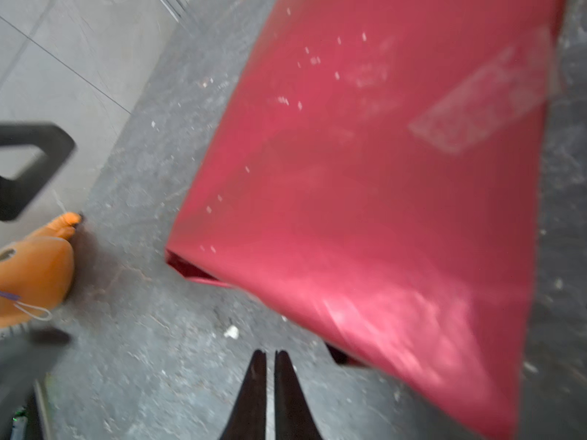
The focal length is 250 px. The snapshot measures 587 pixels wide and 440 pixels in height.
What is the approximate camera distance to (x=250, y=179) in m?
0.10

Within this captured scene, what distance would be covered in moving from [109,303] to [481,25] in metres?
0.37

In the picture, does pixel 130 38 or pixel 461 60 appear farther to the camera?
pixel 130 38

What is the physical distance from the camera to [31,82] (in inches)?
16.72

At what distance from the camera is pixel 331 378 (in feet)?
0.45

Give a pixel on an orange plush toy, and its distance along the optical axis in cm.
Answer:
[28, 274], 28.4 cm

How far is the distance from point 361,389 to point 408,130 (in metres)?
0.12

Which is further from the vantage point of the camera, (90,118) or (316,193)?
(90,118)

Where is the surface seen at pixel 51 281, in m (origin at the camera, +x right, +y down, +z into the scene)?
(-0.331, 0.079, 0.306)

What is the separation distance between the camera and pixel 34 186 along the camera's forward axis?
5.02 inches

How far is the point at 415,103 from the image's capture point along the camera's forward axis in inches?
3.09

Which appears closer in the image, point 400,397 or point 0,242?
point 400,397

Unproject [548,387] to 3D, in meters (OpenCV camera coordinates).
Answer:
(0.094, 0.058, 0.101)

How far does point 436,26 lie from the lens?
0.09 metres

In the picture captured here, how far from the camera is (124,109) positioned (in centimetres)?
55.3

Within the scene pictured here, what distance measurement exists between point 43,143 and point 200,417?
0.18m

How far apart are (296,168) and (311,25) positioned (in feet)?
0.26

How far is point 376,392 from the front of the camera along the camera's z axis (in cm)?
12.4
